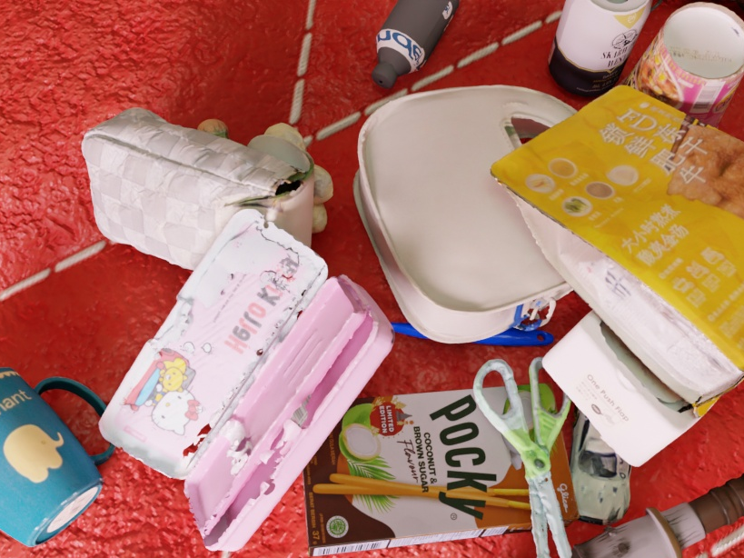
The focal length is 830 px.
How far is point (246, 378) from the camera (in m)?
0.532
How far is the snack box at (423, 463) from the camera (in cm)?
59.3
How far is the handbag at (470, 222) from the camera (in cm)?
64.0
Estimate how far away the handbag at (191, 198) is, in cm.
62.1
